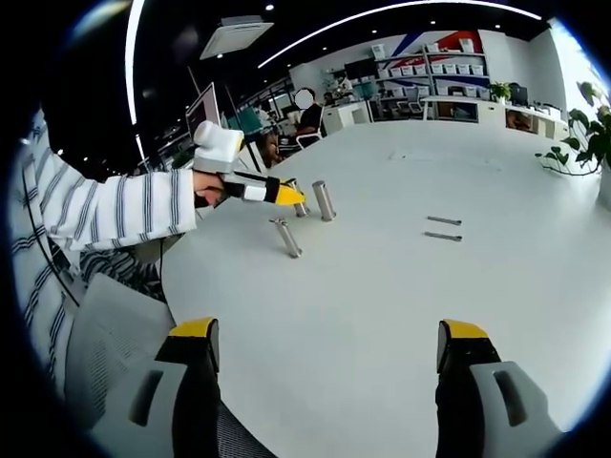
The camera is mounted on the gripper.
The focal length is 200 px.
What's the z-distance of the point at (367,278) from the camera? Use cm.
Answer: ~22.0 centimeters
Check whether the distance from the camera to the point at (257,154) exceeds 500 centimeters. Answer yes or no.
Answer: no
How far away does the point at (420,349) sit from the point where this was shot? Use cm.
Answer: ~13.7 centimeters
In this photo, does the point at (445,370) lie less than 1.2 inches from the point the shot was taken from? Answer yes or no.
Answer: no
